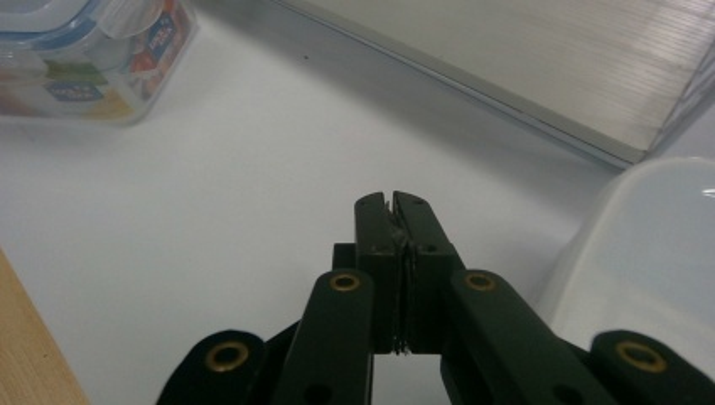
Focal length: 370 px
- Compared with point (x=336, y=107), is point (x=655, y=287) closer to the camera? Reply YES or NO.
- YES
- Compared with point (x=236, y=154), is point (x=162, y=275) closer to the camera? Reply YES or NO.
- YES
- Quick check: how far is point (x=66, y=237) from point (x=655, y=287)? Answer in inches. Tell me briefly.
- The distance is about 11.4 inches.
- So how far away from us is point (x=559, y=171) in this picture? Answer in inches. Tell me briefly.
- That's 7.5 inches.
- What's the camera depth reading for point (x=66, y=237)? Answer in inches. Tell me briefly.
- About 7.8 inches.
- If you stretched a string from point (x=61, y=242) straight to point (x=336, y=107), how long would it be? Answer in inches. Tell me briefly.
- 6.7 inches or so.
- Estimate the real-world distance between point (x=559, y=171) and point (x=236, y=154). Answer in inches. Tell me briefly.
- About 7.0 inches apart.
